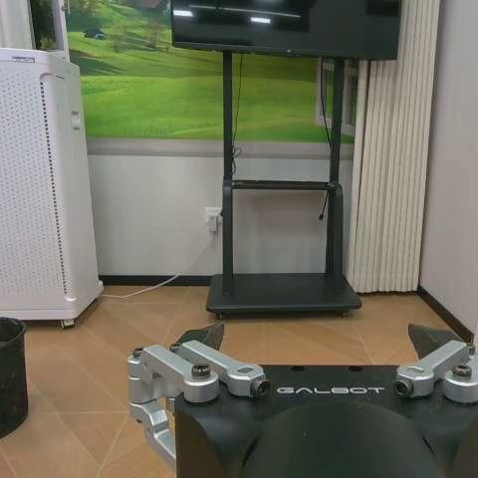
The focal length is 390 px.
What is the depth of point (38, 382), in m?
1.243
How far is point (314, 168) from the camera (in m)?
2.011
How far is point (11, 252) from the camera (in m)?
1.457
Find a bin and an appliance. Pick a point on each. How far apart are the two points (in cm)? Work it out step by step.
Bin: at (2, 376), depth ≈ 100.4 cm
Appliance: at (37, 183), depth ≈ 140.8 cm
Offset in the image plane ≈ 59.3 cm
Depth offset = 140.8 - 100.4 = 40.4 cm
Total distance = √(offset in the image plane² + depth offset²) = √(59.3² + 40.4²) = 71.8 cm
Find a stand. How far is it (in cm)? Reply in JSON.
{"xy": [282, 291], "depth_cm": 186.3}
